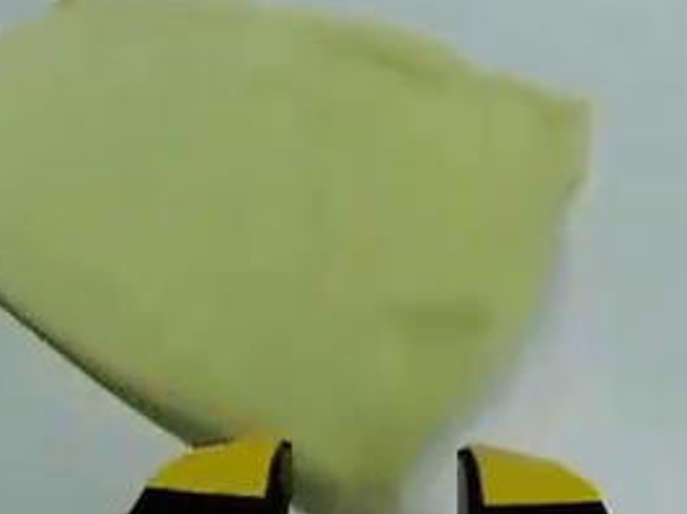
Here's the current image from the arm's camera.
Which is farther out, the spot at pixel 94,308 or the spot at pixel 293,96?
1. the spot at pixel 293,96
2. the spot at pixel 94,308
1
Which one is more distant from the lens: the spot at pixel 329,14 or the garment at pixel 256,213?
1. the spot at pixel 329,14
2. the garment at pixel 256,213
1
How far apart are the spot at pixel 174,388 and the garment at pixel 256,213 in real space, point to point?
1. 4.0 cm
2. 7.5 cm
2
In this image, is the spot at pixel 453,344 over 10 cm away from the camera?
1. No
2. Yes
2
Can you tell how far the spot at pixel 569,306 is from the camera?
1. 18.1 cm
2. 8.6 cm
1
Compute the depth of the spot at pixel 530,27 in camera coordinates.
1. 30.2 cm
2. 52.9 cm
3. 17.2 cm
1
